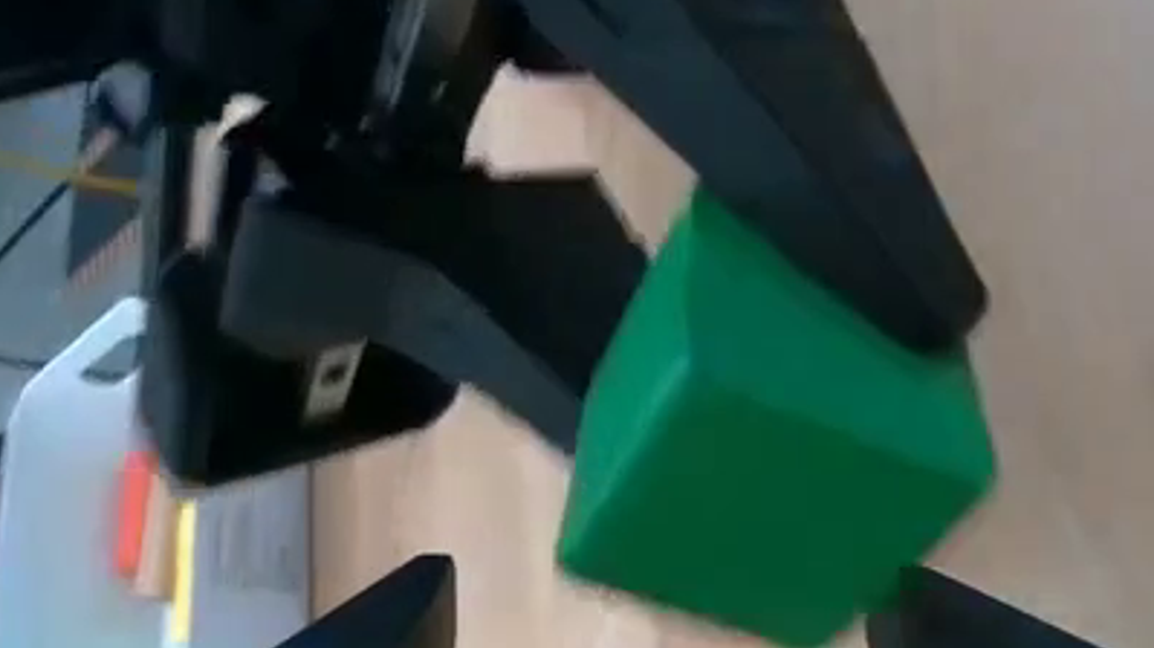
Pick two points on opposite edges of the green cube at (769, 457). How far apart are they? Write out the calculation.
Real span: about 3.2 cm
Endpoints: (678, 605), (858, 315)
Span in the image = sqrt((858 - 678)^2 + (605 - 315)^2) = 341 px
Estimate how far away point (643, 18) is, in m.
0.088
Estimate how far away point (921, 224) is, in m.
0.088
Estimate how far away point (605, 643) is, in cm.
28.9
